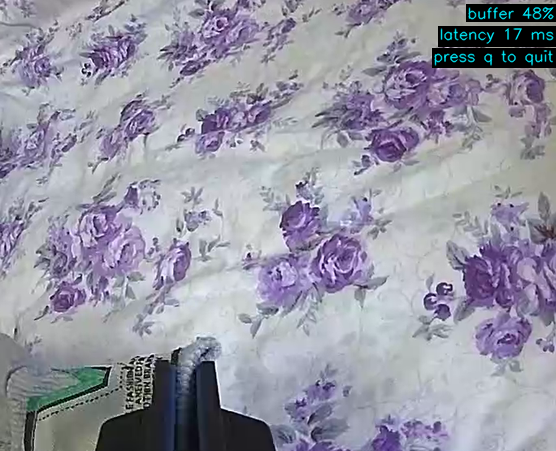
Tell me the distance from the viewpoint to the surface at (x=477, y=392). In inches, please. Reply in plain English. Maybe 5.1 inches.
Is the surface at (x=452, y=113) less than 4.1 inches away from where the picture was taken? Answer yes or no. No.
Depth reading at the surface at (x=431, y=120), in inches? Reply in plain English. Maybe 7.5 inches.
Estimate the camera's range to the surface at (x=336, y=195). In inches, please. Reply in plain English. Roughly 7.5 inches from the viewpoint.
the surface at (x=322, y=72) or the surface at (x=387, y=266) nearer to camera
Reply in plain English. The surface at (x=387, y=266) is closest.
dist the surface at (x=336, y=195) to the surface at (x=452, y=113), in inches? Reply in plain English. Straight line: 2.3 inches.
